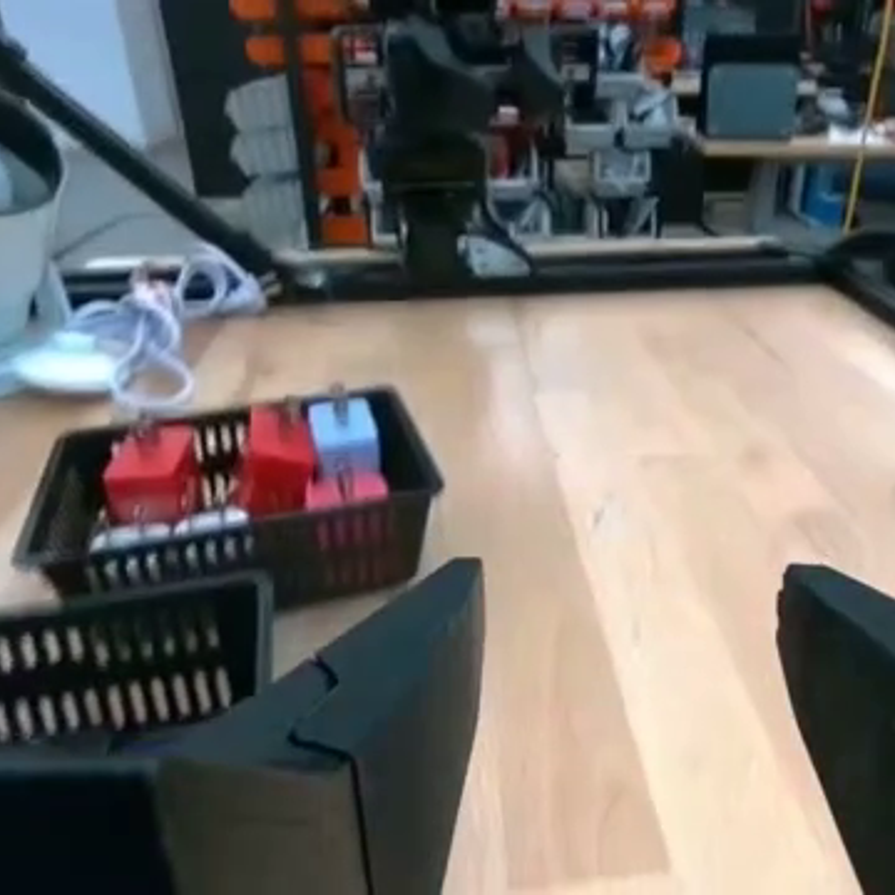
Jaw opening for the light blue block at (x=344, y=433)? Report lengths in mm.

Roughly 27 mm

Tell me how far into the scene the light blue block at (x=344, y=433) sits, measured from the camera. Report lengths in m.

Roughly 0.351 m

